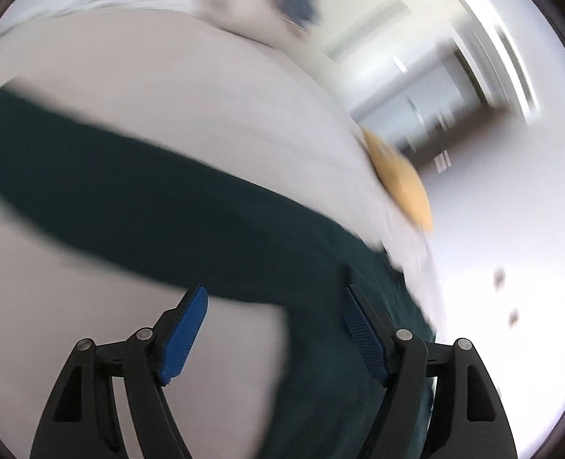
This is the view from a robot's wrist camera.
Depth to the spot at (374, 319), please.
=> 8.5 cm
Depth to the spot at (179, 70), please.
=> 29.2 cm
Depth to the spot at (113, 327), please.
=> 10.6 cm
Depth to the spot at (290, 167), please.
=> 36.6 cm
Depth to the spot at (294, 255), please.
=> 25.2 cm
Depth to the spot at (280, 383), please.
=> 16.5 cm
